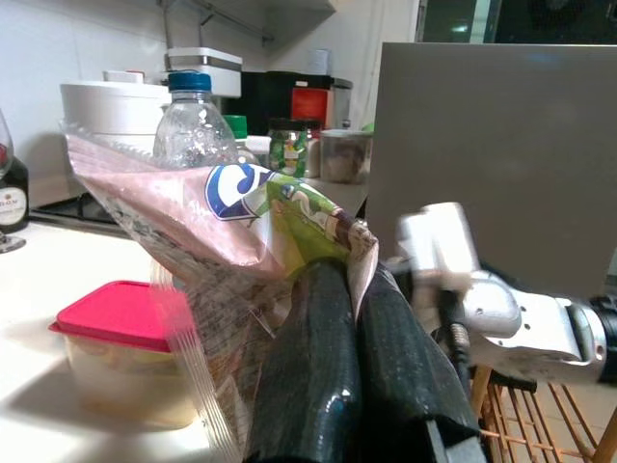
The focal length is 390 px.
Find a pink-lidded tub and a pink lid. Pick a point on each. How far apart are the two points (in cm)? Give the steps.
Pink-lidded tub: at (127, 375), depth: about 23.7 cm
Pink lid: at (117, 313), depth: about 24.1 cm
Offset across the image: about 3.8 cm
Depth offset = 24.1 - 23.7 = 0.4 cm
Straight-line distance = sqrt(offset across the image^2 + depth offset^2) = sqrt(3.8^2 + 0.4^2) = 3.8 cm
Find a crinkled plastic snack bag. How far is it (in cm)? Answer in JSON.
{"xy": [229, 231], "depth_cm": 11.1}
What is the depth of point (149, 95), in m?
0.613
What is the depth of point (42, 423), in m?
0.238
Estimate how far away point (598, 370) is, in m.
0.257
